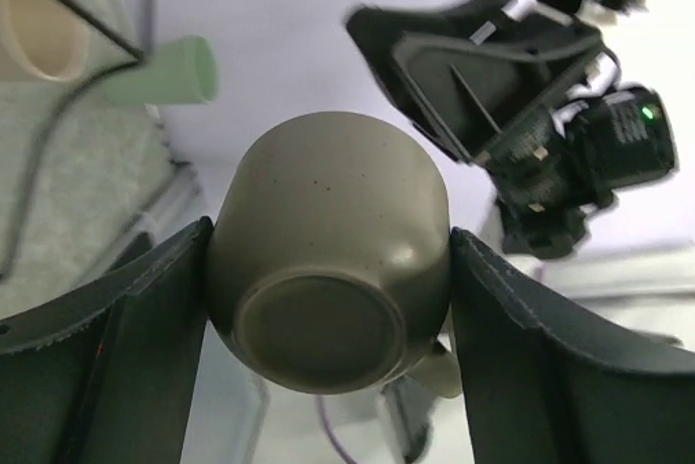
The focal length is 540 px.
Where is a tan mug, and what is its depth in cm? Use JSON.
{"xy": [328, 280], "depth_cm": 10.7}
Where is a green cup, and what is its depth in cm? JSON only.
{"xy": [179, 76], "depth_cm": 63.7}
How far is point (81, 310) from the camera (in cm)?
8.7
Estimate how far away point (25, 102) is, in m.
0.54
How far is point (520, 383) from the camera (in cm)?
8.1
